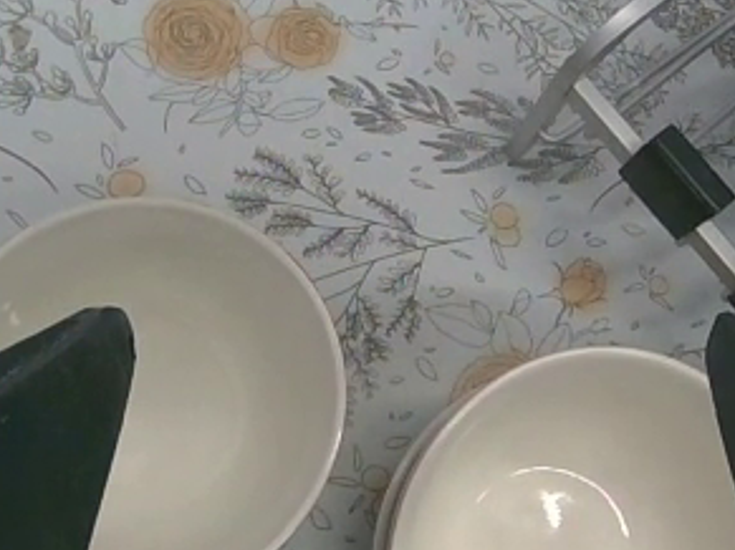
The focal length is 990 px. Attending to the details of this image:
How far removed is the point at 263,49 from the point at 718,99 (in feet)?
0.60

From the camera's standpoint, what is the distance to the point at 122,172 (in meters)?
0.36

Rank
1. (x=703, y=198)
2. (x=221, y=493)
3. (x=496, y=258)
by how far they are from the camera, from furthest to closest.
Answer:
(x=496, y=258) → (x=221, y=493) → (x=703, y=198)

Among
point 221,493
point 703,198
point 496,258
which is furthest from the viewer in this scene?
point 496,258

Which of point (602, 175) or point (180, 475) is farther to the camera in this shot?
point (602, 175)

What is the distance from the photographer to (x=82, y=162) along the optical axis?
36.2 centimetres

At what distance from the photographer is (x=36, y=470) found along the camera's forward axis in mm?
119

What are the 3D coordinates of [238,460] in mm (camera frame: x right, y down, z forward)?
(-43, 62, 339)

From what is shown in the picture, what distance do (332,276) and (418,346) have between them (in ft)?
0.13

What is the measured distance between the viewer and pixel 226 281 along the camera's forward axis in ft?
1.04

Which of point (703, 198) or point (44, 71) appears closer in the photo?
point (703, 198)

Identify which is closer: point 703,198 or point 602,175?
point 703,198

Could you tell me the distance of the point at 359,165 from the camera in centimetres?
37.1

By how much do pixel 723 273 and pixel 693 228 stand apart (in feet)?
0.06

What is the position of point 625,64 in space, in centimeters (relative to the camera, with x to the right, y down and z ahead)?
(10.5, -8.5, 39.2)

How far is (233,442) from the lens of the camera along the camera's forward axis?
34.1cm

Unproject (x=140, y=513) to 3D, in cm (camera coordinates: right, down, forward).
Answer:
(-7.4, 7.7, 33.2)

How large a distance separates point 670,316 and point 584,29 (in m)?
0.12

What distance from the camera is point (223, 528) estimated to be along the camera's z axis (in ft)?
1.08

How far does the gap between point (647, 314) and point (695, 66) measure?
108 mm

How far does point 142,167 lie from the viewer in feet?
1.19

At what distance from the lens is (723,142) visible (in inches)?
15.25

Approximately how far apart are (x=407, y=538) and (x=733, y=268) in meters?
0.13
